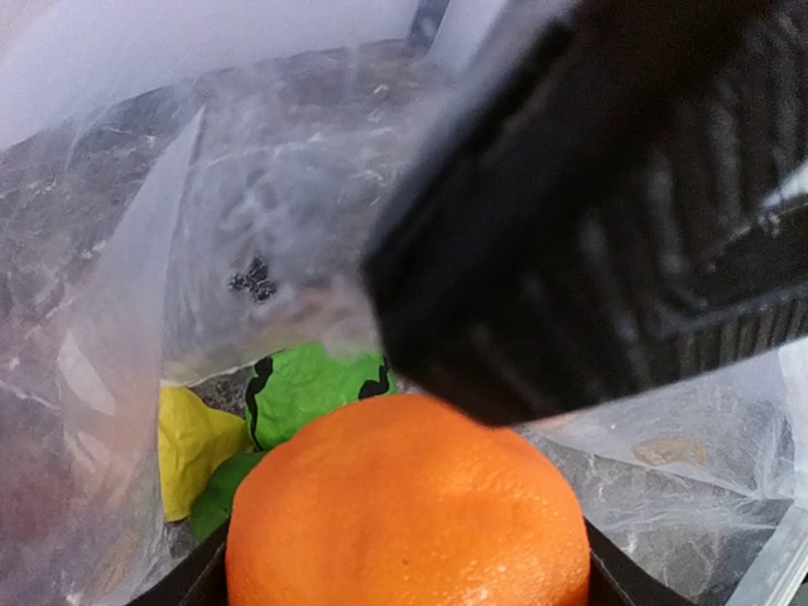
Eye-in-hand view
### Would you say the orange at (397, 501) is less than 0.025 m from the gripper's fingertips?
no

